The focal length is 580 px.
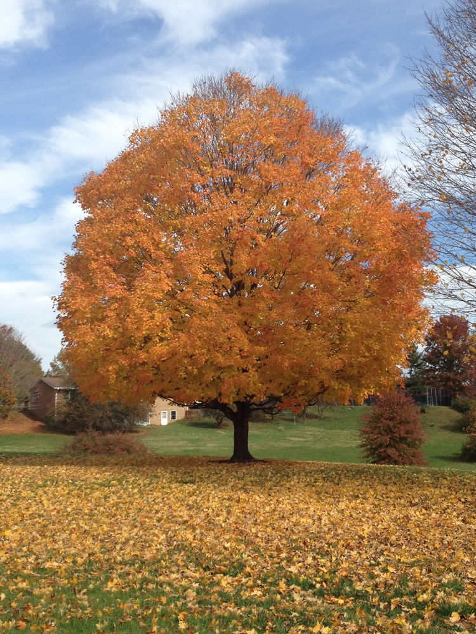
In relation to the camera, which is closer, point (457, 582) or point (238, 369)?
point (457, 582)

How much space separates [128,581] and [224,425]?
166ft

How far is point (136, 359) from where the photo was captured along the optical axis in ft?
50.8

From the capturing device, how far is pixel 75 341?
15820 millimetres

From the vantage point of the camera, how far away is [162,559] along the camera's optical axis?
812 centimetres

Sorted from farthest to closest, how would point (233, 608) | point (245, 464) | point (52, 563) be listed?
point (245, 464), point (52, 563), point (233, 608)

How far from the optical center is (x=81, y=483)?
15.6 m

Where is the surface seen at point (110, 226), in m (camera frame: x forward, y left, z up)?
(16.88, 3.70, 2.65)

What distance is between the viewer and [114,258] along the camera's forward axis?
55.9ft

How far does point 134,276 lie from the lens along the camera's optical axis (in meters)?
17.6

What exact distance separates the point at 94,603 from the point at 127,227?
11.8m

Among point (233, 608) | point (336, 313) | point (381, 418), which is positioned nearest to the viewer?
point (233, 608)

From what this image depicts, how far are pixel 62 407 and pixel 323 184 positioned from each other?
130ft

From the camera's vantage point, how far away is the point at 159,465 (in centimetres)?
1998

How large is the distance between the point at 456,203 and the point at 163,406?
174 ft

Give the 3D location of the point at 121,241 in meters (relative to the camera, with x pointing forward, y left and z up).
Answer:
(17.28, 3.46, 2.26)

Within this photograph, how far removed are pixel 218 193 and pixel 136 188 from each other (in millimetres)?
2783

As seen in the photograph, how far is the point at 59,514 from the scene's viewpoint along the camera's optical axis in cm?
1156

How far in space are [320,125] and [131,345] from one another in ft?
40.7

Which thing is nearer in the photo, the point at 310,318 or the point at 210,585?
the point at 210,585

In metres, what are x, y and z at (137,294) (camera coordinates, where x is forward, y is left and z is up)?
(14.82, 2.57, 0.57)

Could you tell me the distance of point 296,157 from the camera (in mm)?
17938

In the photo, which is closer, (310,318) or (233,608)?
(233,608)
